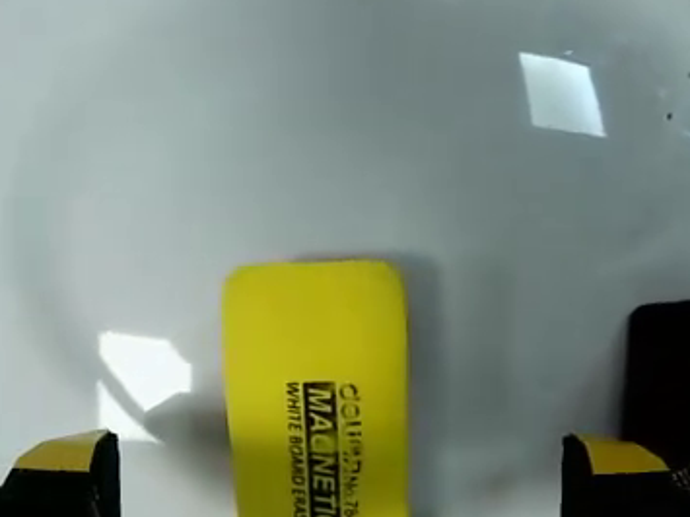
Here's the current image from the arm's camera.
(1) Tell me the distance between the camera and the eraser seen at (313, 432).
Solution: ~4.0 inches
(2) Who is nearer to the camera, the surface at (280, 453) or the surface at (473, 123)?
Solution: the surface at (280, 453)
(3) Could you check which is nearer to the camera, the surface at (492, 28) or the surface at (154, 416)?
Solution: the surface at (154, 416)
